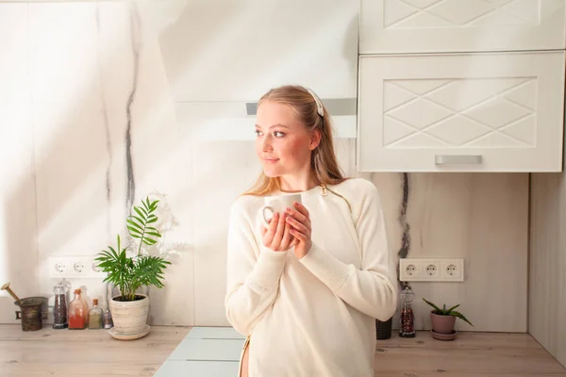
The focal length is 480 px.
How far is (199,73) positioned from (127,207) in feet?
1.98

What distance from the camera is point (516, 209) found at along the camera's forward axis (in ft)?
6.08

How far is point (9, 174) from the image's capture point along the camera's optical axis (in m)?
1.96

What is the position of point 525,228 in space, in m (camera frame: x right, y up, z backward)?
(0.93, -0.15, -1.85)

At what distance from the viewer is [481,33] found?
5.08 feet

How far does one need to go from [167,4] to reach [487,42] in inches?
45.7

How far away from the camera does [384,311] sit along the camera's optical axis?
43.7 inches

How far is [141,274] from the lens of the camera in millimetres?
1769

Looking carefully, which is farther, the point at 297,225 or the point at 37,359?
the point at 37,359

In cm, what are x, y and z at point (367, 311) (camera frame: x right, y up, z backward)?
(19, -28, -111)

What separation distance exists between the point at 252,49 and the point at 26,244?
1205mm

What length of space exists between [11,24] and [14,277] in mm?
1016

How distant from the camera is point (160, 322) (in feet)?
6.36

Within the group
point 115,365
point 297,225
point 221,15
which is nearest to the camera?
point 297,225

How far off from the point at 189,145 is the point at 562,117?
132 centimetres

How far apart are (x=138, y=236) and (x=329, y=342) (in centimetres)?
104

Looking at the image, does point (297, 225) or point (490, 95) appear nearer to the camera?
point (297, 225)

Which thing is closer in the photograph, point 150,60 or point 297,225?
point 297,225

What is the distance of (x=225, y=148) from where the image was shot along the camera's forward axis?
1902 millimetres

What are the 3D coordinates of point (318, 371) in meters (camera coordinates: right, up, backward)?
(0.08, -0.41, -1.09)

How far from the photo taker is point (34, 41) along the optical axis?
1.92 meters

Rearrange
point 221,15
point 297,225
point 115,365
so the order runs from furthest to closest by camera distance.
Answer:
point 221,15 > point 115,365 > point 297,225

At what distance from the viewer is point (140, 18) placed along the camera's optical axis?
6.18 ft
